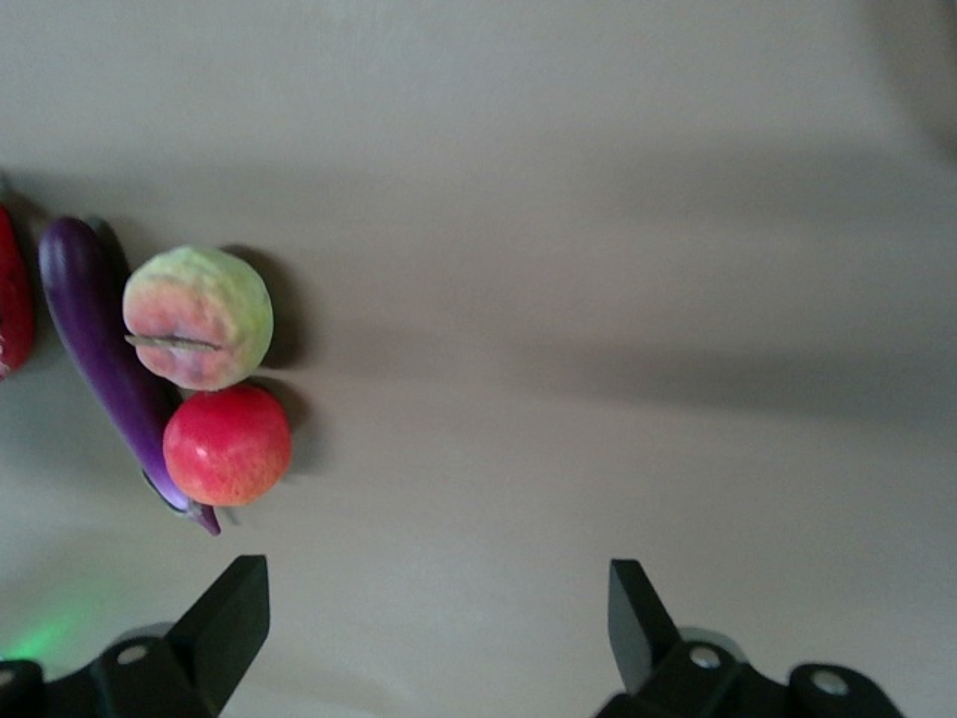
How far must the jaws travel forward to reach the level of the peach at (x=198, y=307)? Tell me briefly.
Estimated 5.9 inches.
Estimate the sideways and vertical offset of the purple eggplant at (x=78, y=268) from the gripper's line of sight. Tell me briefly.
9.3 inches left and 3.7 inches up in the tool frame.
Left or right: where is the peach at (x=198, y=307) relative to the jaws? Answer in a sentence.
That's left.
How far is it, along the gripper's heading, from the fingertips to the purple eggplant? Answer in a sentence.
That'd be 8.0 inches.
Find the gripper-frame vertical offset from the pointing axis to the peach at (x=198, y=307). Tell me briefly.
About 2.8 inches up.
